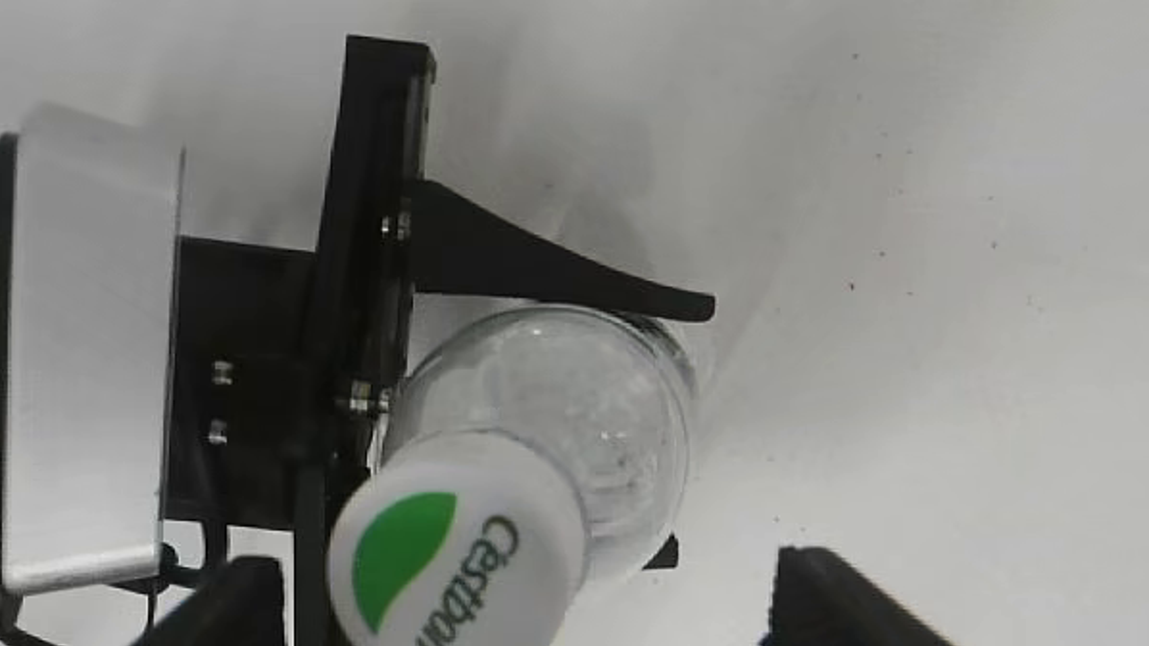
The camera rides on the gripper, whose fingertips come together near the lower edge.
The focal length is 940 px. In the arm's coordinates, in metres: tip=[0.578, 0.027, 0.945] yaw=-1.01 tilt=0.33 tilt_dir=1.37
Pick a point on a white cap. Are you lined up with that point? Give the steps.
White cap: pixel (460, 558)
Spot straight below the gripper: (529, 624)
Error right in the picture ≈ -0.008 m
Error up in the picture ≈ 0.010 m
Picture right, in the arm's axes = (cos(yaw), sin(yaw)) = (cos(-1.01), sin(-1.01)) = (0.532, -0.847)
Picture up, in the arm's axes = (-sin(yaw), cos(yaw)) = (0.847, 0.532)
Move = error right × picture right + error up × picture up = -0.008 × (0.532, -0.847) + 0.010 × (0.847, 0.532) = (0.004, 0.012) m
Target = tip + move = (0.578, 0.027) + (0.004, 0.012) = (0.582, 0.039) m
Length of the move = √(0.004² + 0.012²) = 0.013 m
Lined up (within 0.02 m)? 0.013 < 0.02, so yes
